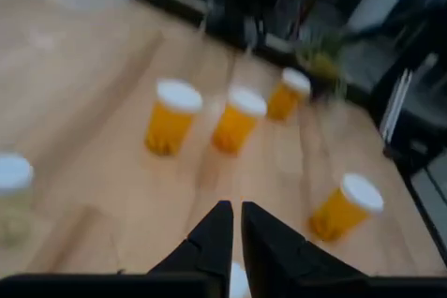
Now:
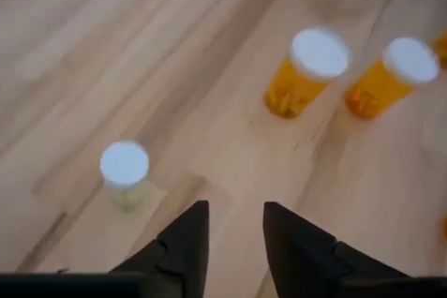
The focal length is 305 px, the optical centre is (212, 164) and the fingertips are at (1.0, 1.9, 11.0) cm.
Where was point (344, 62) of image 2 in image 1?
[200, 100]
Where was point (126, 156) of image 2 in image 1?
[10, 164]
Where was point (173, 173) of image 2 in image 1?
[60, 206]
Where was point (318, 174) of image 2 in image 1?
[200, 197]
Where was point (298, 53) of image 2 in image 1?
[164, 94]
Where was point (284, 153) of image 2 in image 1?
[168, 183]
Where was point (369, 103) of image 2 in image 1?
[230, 138]
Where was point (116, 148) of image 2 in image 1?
out of view
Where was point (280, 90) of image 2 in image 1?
[156, 129]
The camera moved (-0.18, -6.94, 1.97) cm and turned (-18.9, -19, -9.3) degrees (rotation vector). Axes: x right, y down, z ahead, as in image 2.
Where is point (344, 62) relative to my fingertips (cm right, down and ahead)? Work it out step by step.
In image 1: (200, 100)
Lens distortion: small
Corrected for the turn = (200, 100) rotated by (18.9, 19, 9.3) degrees = (333, -17)
Shift in y = -17 - 62 = -79 px
Pixels from centre = -17 - 164 = -181 px
Depth = (focal length * move down - pixels from centre * move ahead) / shift = (305 * (-6.94) - (-181) * 1.97) / (-79) = (-2116.7 - (-356.57)) / (-79) = -1760.13 / (-79) = 22.3 cm
Right of the camera: about 9.8 cm
Down from the camera: about -7.6 cm
From the fingertips = (right, down, depth) - fingertips = (9.8, -7.6, 22.3) - (1.0, 1.9, 11.0) = (8.8, -9.5, 11.3) cm
Between the fingers? no
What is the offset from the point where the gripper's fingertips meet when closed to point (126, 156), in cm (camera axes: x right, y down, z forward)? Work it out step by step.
In image 1: (10, 164)
Lens distortion: small
Corrected for the turn = (10, 164) rotated by (18.9, 19, 9.3) degrees = (135, 44)
Shift in y = 44 - 156 = -112 px
Pixels from centre = 44 - 164 = -120 px
Depth = (focal length * move down - pixels from centre * move ahead) / shift = (305 * (-6.94) - (-120) * 1.97) / (-112) = (-2116.7 - (-236.4)) / (-112) = -1880.3 / (-112) = 16.8 cm
Right of the camera = (x - centre x) * depth / focal length = (126 - 212) * 16.8 / 305 = -4.7 cm
Down from the camera = (y - centre y) * depth / focal length = (156 - 164) * 16.8 / 305 = -0.4 cm
From the fingertips = (right, down, depth) - fingertips = (-4.7, -0.4, 16.8) - (1.0, 1.9, 11.0) = (-5.7, -2.3, 5.8) cm
Between the fingers? no
